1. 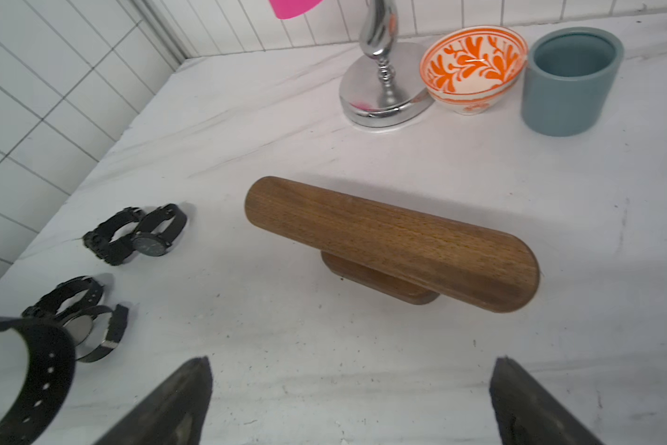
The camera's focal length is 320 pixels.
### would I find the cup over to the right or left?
Right.

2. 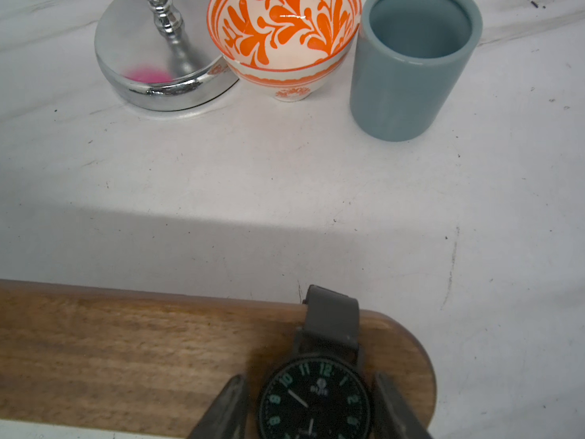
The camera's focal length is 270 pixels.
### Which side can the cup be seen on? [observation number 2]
Right.

